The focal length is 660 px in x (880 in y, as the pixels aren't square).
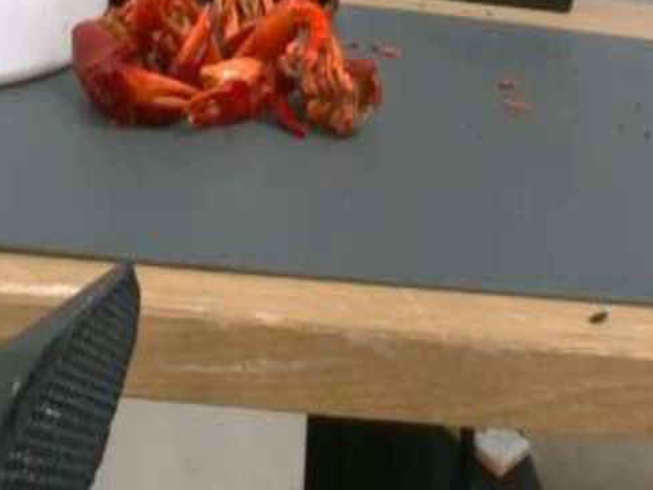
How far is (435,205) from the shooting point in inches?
9.29

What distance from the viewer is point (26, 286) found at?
0.580ft

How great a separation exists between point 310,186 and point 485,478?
1052mm

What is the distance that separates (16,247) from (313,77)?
13.4 centimetres

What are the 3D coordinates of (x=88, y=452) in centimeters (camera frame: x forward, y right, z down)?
(10.2, -3.6, 2.4)

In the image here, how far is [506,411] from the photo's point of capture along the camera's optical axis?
18.1cm

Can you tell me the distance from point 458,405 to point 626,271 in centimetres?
7.2

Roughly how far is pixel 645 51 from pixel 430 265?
404 millimetres

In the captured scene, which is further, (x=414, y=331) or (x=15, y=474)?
(x=414, y=331)

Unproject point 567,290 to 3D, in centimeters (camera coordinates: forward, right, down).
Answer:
(19.6, 7.3, 1.0)

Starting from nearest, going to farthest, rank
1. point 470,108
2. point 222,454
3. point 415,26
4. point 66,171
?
point 66,171 → point 470,108 → point 415,26 → point 222,454

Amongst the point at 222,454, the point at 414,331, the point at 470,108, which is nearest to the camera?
the point at 414,331

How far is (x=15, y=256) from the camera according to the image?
7.41 inches

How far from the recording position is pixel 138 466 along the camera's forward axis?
1.04 m

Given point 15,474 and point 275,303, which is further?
point 275,303

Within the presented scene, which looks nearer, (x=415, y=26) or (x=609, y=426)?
(x=609, y=426)

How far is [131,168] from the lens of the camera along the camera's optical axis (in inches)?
9.32

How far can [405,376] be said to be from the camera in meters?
0.18

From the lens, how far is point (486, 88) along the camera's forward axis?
0.37 m

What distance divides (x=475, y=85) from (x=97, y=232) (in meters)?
0.24

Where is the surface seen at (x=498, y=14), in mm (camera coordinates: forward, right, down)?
(606, 164, -164)

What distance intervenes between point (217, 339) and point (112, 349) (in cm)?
6.6

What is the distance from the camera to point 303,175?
0.810 ft
